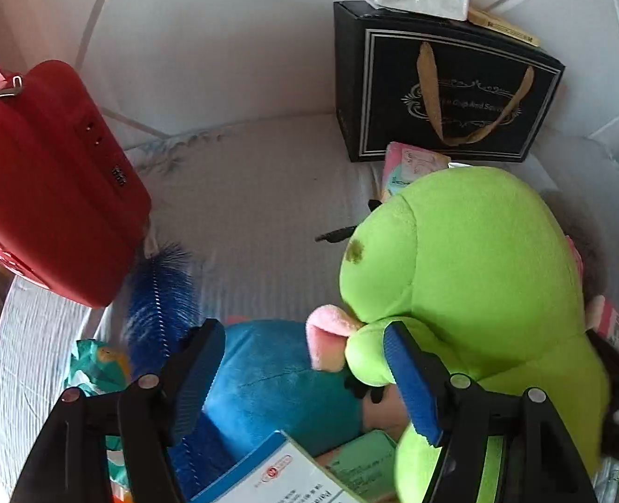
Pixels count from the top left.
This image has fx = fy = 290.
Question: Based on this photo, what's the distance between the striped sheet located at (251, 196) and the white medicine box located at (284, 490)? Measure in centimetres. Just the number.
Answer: 27.7

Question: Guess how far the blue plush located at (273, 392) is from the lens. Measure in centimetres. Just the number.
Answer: 13.0

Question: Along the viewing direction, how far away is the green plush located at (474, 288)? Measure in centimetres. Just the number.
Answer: 9.3

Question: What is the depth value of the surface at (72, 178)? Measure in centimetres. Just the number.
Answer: 15.1

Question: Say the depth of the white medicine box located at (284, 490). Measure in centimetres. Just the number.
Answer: 9.9

